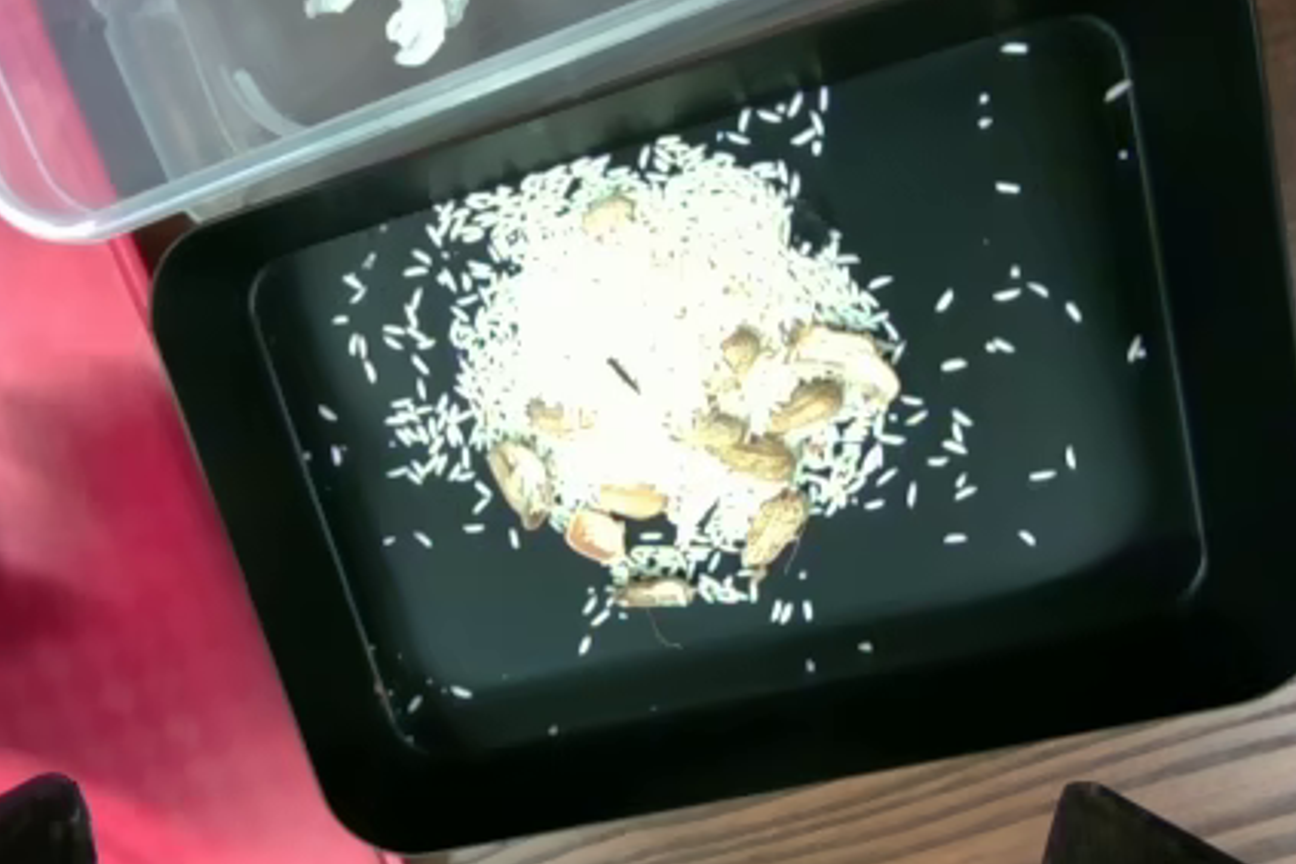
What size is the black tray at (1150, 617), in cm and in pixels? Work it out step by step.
Actual size ≈ 27.1 cm
Edges: (253, 593), (1289, 282)
Size in pixels = √((1289 - 253)² + (593 - 282)²) = 1082 px
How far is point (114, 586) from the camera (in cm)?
32.1
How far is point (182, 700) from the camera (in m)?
0.328
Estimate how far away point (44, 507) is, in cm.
31.8
